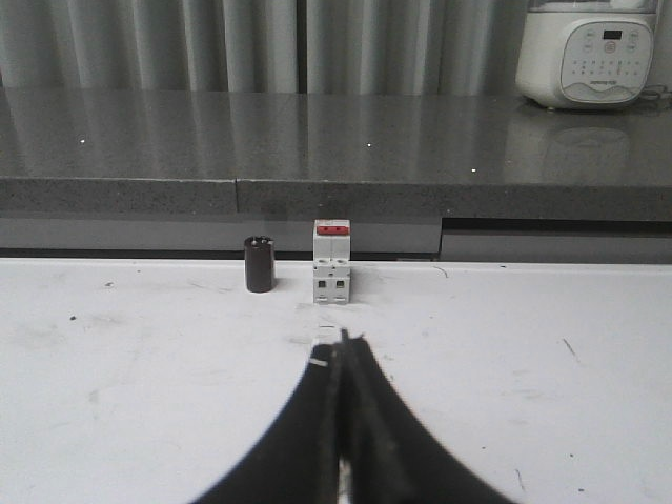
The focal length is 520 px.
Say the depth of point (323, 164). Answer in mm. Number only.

613

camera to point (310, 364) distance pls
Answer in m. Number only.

0.101

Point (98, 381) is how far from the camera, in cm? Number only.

40.2

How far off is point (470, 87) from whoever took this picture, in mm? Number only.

1147

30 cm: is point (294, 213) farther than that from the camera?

yes

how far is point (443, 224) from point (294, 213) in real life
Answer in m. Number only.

0.168

